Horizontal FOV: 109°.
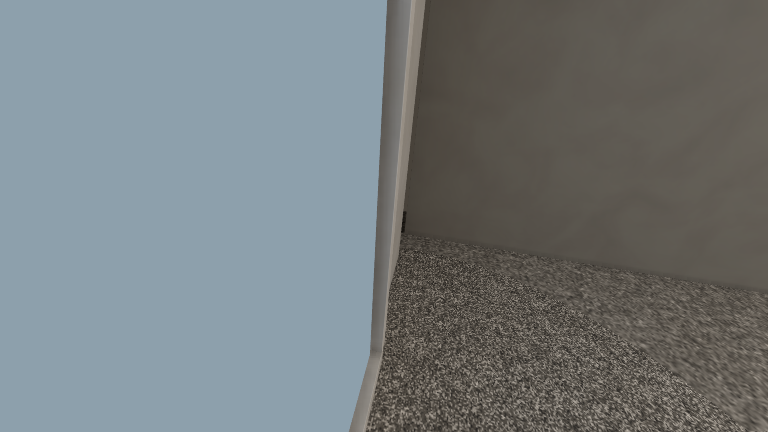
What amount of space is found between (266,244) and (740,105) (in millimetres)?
2551

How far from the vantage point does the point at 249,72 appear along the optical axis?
13.8cm

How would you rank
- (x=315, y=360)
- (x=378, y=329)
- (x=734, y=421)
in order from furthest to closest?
(x=734, y=421) > (x=378, y=329) > (x=315, y=360)

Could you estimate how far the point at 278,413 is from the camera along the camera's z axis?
235mm

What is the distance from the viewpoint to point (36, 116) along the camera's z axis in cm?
6.8

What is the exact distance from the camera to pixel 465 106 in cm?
182.9

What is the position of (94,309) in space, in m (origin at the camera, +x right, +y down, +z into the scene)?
(-0.091, 0.029, 0.086)

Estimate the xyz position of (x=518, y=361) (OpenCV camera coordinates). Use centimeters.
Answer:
(71.7, 77.5, 146.9)

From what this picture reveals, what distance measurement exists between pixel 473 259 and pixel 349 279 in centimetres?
194.6

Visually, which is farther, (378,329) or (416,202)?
(416,202)

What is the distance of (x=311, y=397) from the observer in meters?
0.318

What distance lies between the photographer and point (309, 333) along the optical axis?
0.914 feet

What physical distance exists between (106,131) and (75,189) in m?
0.019

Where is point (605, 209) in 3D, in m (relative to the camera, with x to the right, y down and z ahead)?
(1.583, -0.046, 1.971)

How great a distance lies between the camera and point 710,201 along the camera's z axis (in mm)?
1806

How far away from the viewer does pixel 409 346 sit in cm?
150.9

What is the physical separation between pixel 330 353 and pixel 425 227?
203.5cm

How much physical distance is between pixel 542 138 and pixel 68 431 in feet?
7.106

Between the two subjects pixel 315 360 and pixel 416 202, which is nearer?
pixel 315 360

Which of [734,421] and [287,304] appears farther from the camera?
[734,421]

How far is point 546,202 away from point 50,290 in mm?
2348

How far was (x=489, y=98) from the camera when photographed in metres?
1.776

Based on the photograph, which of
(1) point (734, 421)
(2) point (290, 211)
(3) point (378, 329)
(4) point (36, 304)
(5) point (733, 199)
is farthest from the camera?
(5) point (733, 199)
